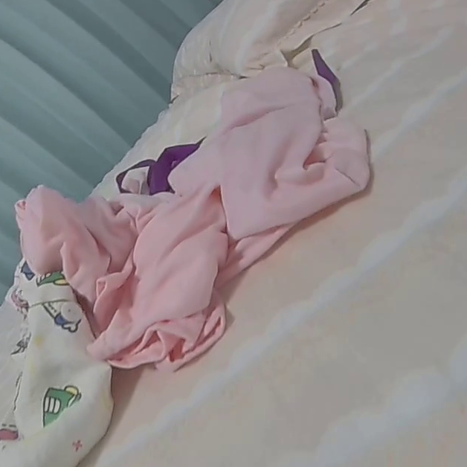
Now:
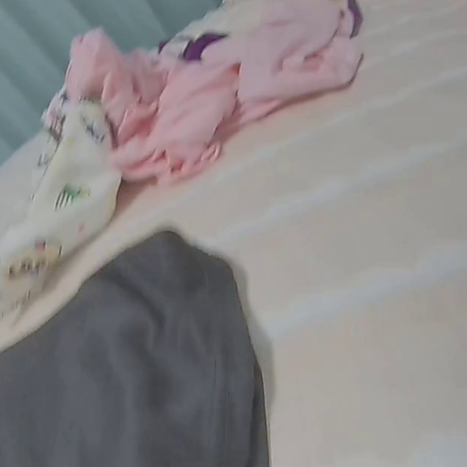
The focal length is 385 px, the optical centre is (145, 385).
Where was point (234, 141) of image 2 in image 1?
[240, 296]
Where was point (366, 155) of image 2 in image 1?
[446, 321]
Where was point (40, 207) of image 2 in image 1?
[26, 418]
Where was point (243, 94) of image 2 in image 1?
[235, 230]
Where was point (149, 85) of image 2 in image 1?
[117, 241]
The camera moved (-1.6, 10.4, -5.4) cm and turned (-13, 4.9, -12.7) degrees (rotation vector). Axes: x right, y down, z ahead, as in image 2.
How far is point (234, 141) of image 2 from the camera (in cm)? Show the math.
Match in image 1: (240, 296)
Lens distortion: too large to triangulate
Estimated depth ≈ 27.7 cm
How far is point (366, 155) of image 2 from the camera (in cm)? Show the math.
Match in image 1: (446, 321)
Lens distortion: too large to triangulate
Estimated depth ≈ 18.2 cm
